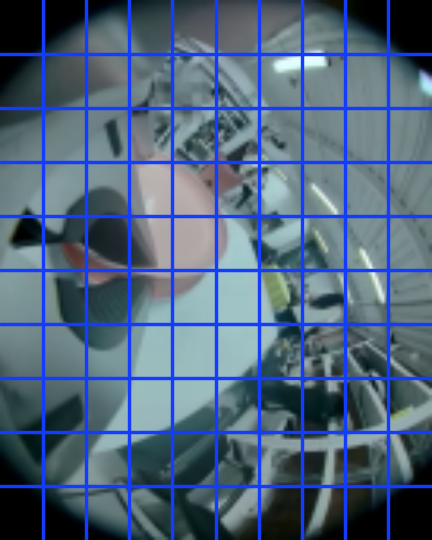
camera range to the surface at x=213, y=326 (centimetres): 24.4
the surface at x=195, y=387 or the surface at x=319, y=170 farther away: surface at x=319, y=170
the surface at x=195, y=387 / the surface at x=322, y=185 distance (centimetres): 484.8
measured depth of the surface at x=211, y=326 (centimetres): 24.2
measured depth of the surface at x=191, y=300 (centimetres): 22.7
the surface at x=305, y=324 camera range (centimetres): 135.9
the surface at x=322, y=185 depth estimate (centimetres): 272.0
